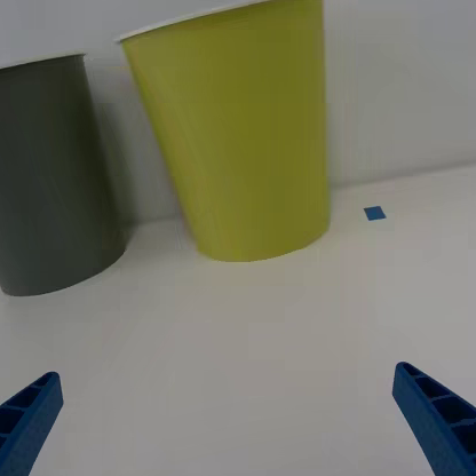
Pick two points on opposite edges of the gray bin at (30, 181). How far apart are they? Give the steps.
Actual size ≈ 23.1 cm
Opposite edges: (2, 69), (58, 290)
Size in the image = √((58 − 2)² + (290 − 69)²) = 228 px
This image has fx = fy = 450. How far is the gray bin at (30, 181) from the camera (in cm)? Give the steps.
Distance from the camera = focal length × actual size / size in the image = 450 × 23.1 / 228 = 45.6 cm
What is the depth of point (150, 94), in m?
0.415
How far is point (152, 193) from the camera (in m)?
0.632
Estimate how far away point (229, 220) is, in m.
0.449
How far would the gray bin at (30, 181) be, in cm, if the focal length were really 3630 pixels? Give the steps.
Distance from the camera = focal length × actual size / size in the image = 3630 × 23.1 / 228 = 367.8 cm
